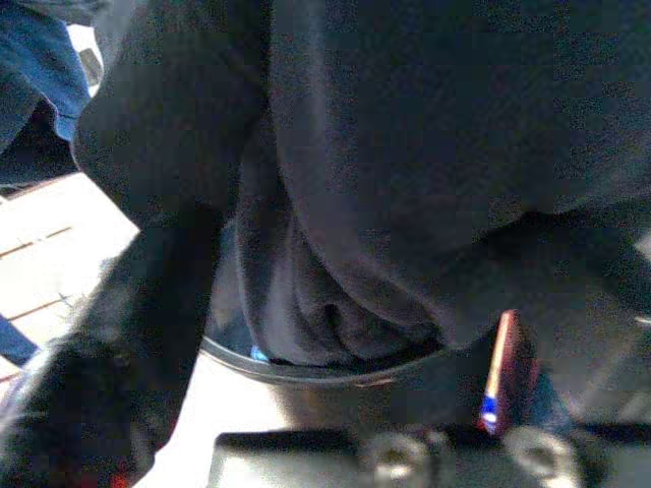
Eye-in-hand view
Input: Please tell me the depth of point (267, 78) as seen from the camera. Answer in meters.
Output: about 0.077 meters
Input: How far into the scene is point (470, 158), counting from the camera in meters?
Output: about 0.064 meters
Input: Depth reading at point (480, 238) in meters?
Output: about 0.084 meters
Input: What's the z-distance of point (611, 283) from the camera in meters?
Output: about 0.064 meters
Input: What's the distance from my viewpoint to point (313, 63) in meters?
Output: about 0.062 meters
